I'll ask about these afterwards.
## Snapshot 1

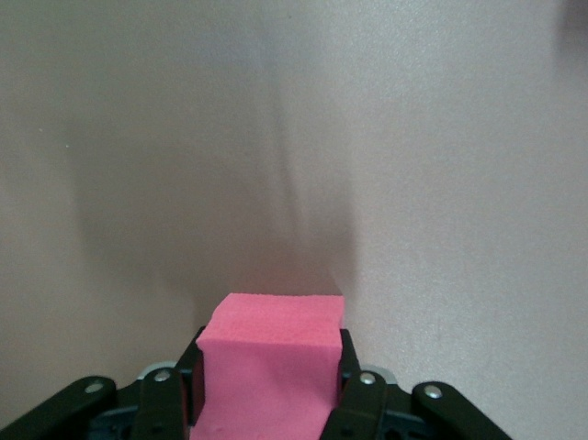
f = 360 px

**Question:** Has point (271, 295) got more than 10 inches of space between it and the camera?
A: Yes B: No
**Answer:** B: No

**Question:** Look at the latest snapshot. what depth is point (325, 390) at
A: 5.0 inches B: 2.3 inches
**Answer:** A: 5.0 inches

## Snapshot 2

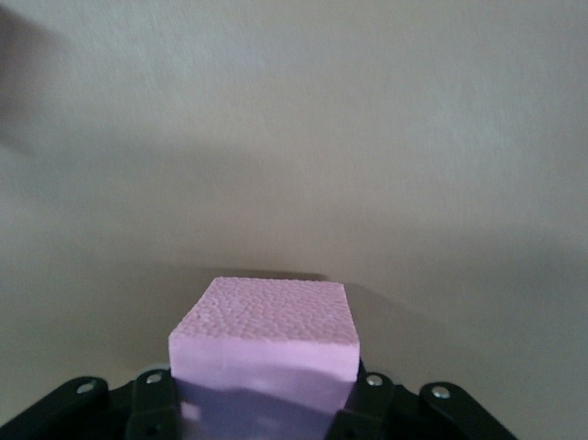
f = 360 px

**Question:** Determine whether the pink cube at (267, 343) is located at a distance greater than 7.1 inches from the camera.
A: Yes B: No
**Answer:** B: No

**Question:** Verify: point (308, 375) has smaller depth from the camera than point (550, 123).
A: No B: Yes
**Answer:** B: Yes

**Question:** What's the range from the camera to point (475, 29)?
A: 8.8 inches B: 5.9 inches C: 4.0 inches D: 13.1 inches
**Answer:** B: 5.9 inches

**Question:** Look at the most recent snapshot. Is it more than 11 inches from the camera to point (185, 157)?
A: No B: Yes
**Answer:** A: No

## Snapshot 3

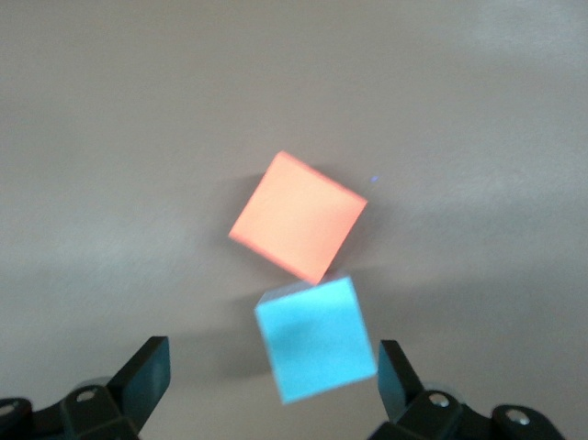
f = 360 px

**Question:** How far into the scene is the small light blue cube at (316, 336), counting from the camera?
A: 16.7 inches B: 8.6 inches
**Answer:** B: 8.6 inches

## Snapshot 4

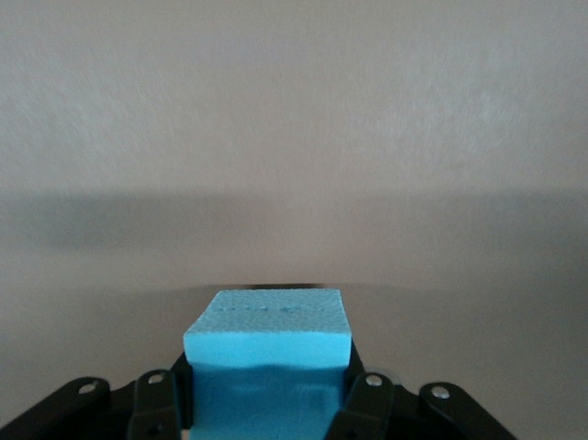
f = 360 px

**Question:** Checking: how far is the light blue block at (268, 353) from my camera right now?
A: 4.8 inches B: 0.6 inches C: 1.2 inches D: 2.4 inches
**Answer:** A: 4.8 inches

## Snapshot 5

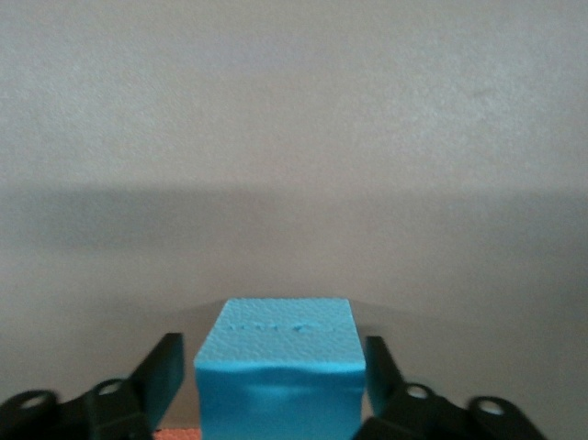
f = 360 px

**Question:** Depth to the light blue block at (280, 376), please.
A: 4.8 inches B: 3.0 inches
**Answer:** A: 4.8 inches

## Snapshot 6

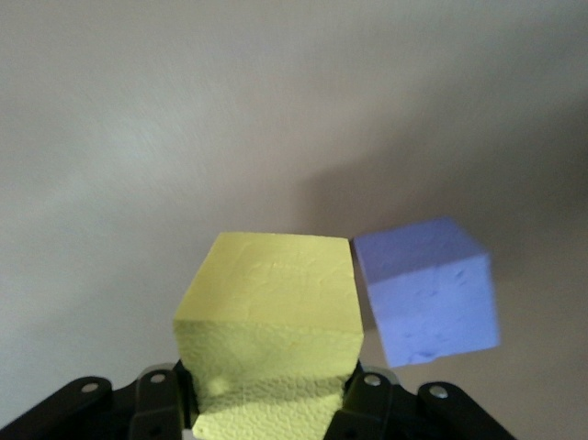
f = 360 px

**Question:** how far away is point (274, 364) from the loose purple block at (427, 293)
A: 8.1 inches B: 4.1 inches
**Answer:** B: 4.1 inches

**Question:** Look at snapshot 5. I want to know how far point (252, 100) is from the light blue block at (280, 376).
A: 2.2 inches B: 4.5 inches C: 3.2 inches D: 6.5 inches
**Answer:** B: 4.5 inches

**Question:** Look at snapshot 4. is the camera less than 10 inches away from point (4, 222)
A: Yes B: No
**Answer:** A: Yes

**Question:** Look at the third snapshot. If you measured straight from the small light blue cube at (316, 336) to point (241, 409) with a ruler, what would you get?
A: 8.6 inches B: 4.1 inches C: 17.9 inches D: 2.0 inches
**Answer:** B: 4.1 inches

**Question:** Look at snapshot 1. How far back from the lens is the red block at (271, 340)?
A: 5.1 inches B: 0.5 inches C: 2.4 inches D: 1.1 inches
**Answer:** A: 5.1 inches

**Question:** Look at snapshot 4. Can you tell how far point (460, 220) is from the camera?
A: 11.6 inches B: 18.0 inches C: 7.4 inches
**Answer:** C: 7.4 inches

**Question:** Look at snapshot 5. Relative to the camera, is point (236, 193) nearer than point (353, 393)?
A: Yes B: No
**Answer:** B: No

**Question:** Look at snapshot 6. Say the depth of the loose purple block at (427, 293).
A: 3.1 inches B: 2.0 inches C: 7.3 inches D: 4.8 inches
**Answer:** C: 7.3 inches

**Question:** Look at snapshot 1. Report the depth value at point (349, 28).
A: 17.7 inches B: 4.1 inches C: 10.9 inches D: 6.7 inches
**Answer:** D: 6.7 inches

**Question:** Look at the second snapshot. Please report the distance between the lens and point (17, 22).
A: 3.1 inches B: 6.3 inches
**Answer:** B: 6.3 inches

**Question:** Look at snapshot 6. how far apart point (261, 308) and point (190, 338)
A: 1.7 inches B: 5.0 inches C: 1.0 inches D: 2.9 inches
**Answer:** C: 1.0 inches

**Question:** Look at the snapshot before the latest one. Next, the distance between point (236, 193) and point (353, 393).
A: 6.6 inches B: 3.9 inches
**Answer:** B: 3.9 inches

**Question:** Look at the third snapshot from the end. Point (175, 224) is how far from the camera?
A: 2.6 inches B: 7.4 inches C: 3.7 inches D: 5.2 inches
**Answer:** B: 7.4 inches

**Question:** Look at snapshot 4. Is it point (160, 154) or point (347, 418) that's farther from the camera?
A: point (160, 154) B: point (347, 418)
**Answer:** A: point (160, 154)

